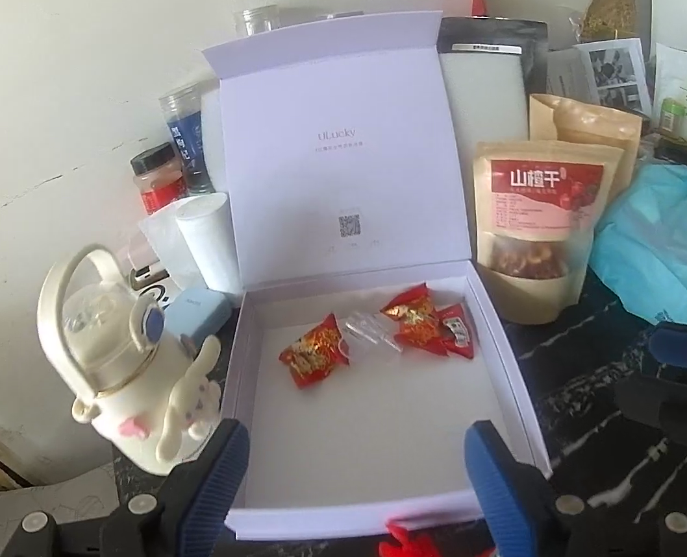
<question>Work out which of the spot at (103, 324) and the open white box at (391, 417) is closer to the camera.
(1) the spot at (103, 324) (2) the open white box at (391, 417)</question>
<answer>1</answer>
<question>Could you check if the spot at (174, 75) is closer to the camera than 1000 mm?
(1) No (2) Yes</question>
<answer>2</answer>
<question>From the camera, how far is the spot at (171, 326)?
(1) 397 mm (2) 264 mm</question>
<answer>1</answer>
